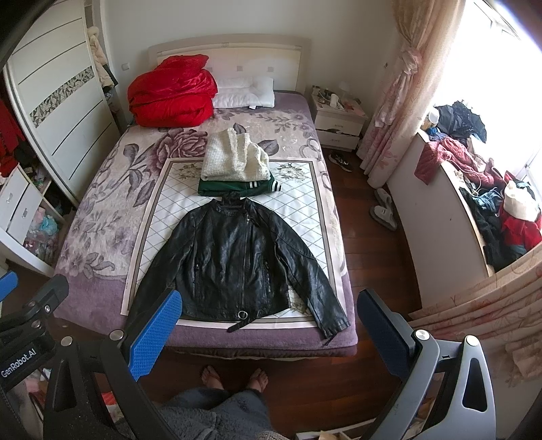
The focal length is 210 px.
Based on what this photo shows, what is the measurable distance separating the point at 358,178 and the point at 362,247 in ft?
2.174

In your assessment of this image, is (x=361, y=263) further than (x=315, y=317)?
Yes

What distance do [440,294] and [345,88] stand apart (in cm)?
180.8

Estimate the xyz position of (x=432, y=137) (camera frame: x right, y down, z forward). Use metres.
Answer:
(1.147, -0.644, 1.040)

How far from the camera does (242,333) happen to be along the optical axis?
0.599 meters

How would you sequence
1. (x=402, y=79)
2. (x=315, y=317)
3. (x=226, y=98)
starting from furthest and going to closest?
(x=226, y=98) → (x=402, y=79) → (x=315, y=317)

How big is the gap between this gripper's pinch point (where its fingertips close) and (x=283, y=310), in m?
0.575

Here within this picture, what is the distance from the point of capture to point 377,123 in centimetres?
122.5

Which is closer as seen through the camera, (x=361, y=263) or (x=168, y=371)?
(x=168, y=371)

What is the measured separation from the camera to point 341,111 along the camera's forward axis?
1454mm

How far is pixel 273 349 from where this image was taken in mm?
591

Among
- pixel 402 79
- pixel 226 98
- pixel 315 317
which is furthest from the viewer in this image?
pixel 226 98

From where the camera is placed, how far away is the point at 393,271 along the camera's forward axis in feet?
3.945

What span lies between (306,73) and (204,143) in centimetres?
113.1

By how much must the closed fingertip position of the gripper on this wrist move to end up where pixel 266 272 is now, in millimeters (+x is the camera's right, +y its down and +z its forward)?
(-21, 122, 592)

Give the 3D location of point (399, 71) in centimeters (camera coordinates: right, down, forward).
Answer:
(83.8, -102.9, 86.7)

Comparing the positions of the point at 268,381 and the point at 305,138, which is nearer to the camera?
the point at 268,381

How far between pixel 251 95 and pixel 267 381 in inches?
72.40

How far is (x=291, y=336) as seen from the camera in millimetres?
608

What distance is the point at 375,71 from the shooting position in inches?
53.11

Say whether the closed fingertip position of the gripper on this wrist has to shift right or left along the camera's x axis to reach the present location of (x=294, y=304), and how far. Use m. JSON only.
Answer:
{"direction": "right", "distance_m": 0.077}

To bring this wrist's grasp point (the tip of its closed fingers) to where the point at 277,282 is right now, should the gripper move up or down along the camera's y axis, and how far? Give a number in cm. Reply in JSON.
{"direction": "down", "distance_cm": 15.3}

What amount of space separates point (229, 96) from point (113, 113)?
1306 millimetres

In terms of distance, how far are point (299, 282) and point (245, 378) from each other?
0.631 m

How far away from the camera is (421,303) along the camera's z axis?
102.9 cm

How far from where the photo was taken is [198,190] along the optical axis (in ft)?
2.856

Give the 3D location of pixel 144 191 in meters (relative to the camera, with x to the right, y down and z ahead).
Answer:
(-0.635, -0.182, 0.881)
